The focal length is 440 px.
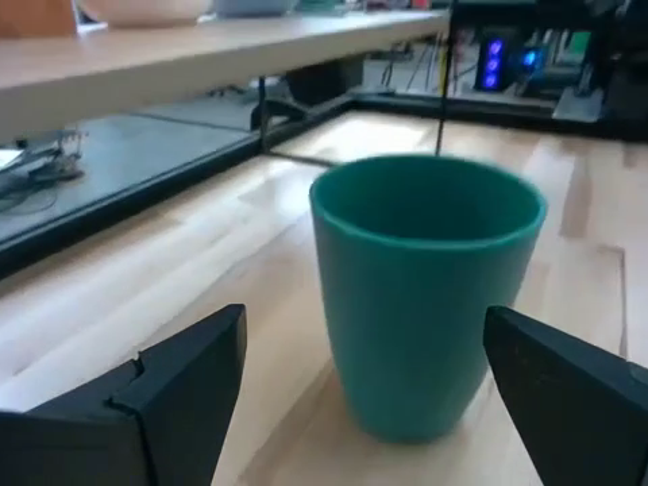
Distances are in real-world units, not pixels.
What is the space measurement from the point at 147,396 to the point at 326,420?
139 mm

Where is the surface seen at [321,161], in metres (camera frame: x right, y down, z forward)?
(-0.002, -0.087, 0.470)

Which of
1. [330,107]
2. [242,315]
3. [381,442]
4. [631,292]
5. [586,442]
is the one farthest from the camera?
[330,107]

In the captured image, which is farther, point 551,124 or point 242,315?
point 551,124

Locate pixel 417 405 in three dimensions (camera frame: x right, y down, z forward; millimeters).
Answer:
(34, 59, 159)

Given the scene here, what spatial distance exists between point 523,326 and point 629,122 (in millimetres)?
545

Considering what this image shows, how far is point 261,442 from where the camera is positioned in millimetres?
179

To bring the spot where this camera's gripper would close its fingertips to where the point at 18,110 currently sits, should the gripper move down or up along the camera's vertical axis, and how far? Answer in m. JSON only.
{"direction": "up", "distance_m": 0.050}

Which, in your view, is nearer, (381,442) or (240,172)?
(381,442)

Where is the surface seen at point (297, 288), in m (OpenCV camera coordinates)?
(-0.016, 0.028, 0.270)

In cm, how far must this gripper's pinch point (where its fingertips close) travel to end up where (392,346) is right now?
3.7

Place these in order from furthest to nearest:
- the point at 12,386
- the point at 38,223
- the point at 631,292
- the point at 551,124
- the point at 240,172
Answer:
the point at 551,124
the point at 240,172
the point at 38,223
the point at 631,292
the point at 12,386

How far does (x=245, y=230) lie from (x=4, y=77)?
0.234m

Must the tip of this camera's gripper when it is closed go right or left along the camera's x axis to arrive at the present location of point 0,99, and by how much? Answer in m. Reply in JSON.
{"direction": "left", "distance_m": 0.082}

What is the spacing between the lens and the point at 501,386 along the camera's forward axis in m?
0.096

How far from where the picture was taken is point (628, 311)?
0.797ft

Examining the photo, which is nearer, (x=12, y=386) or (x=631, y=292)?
(x=12, y=386)

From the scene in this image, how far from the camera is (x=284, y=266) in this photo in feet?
0.958

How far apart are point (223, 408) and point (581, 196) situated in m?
0.393

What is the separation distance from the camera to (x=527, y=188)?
0.487 feet

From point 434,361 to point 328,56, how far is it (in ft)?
0.480

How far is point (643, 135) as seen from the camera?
1.636 ft

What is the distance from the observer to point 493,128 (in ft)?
1.860

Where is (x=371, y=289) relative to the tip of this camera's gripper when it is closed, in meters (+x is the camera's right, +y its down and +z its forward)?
(0.003, -0.006, 0.023)

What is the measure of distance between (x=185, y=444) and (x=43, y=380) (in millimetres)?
185

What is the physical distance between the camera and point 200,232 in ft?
1.111

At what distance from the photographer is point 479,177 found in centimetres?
16.6
